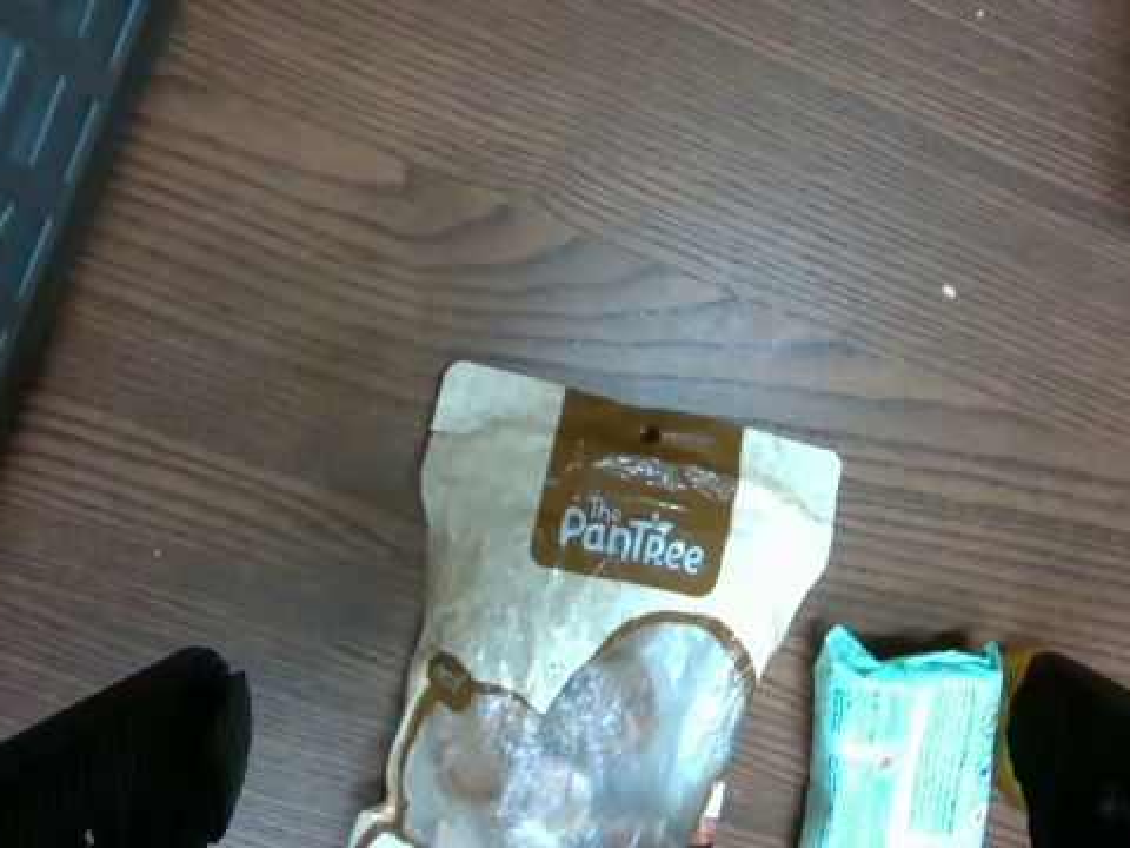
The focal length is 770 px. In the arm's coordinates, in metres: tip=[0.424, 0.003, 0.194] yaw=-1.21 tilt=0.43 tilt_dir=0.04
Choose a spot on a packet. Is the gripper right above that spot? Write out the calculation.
Packet: pixel (909, 710)
Where the gripper would land: (531, 498)
Gap right in the image ~ 0.144 m
Gap up in the image ~ -0.082 m
Image right, in the arm's axes = (cos(yaw), sin(yaw)) = (cos(-1.21), sin(-1.21)) = (0.353, -0.936)
Image up, in the arm's axes = (-sin(yaw), cos(yaw)) = (0.936, 0.353)
Move = gap right * image right + gap up * image up = 0.144 * (0.353, -0.936) + (-0.082) * (0.936, 0.353) = (-0.026, -0.164) m
New position = tip + move = (0.424, 0.003) + (-0.026, -0.164) = (0.398, -0.161) m
Length of the move = sqrt((-0.026)**2 + (-0.164)**2) = 0.166 m
Lined up (within 0.02 m)? 0.166 >= 0.02, so no
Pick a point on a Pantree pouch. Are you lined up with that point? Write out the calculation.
Pantree pouch: pixel (632, 521)
Where the gripper would land: (531, 498)
Gap right in the image ~ 0.035 m
Gap up in the image ~ -0.009 m
Image right, in the arm's axes = (cos(yaw), sin(yaw)) = (cos(-1.21), sin(-1.21)) = (0.353, -0.936)
Image up, in the arm's axes = (-sin(yaw), cos(yaw)) = (0.936, 0.353)
Move = gap right * image right + gap up * image up = 0.035 * (0.353, -0.936) + (-0.009) * (0.936, 0.353) = (0.004, -0.036) m
New position = tip + move = (0.424, 0.003) + (0.004, -0.036) = (0.428, -0.033) m
Length of the move = sqrt(0.004**2 + (-0.036)**2) = 0.036 m
Lined up (within 0.02 m)? 0.036 >= 0.02, so no
